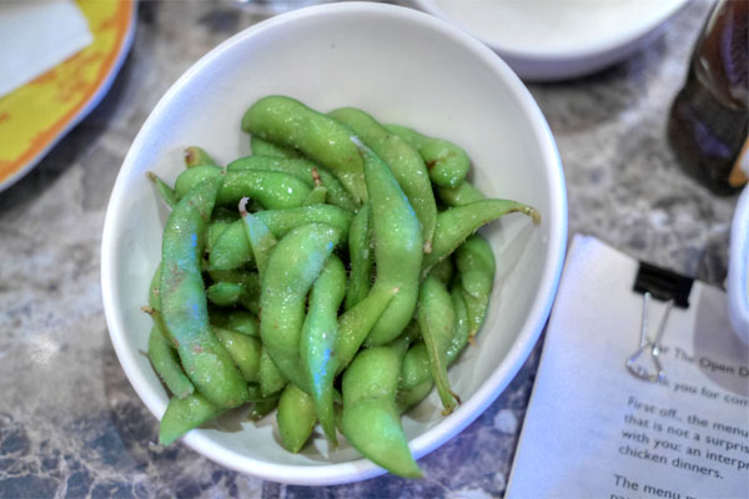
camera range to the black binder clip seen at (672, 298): 12.9 in
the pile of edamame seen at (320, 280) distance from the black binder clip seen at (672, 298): 4.7 in
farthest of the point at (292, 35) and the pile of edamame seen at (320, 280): the point at (292, 35)
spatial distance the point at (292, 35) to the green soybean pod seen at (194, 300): 3.6 in
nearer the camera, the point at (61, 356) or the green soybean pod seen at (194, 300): the green soybean pod seen at (194, 300)
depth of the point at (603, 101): 14.7 in
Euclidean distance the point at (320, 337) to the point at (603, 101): 6.4 in
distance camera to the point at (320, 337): 10.4 in
